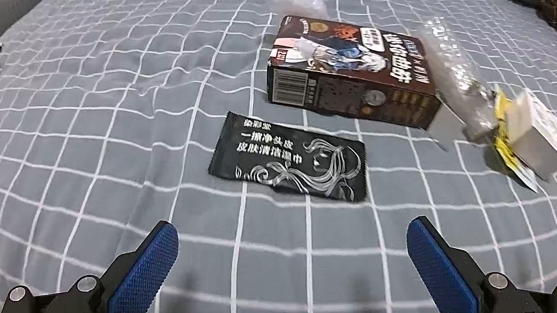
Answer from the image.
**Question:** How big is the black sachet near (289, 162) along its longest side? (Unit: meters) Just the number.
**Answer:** 0.119

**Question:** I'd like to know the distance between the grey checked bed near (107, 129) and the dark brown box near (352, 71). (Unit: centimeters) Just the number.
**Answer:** 22.4

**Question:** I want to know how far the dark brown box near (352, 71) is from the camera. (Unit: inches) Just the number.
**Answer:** 9.0

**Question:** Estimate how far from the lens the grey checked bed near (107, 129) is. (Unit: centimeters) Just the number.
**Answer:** 22.4

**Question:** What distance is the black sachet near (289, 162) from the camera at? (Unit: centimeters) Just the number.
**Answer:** 21.6

